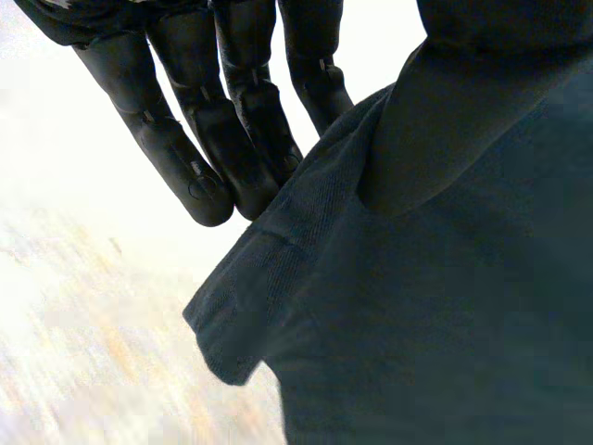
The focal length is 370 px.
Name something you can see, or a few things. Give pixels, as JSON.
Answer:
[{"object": "shirt", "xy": [445, 324]}]

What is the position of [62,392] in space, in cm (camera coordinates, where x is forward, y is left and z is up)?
(64.2, 41.8, -29.8)

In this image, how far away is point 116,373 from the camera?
26.02 inches

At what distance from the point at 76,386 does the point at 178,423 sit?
19.5 centimetres

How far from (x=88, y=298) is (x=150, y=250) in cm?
14.4

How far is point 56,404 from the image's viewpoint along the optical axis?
2.084 feet

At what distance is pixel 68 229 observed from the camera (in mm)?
737

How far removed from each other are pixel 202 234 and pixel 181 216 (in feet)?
0.198

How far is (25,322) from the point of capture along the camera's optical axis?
0.672 m

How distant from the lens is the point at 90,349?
0.669m

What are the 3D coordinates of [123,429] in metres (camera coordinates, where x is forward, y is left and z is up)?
(0.633, 0.305, -0.359)

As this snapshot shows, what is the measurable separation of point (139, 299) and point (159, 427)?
0.233 metres

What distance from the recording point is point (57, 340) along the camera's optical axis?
26.29 inches

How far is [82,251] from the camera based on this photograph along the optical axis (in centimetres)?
72.6

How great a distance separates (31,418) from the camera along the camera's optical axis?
62.5 centimetres
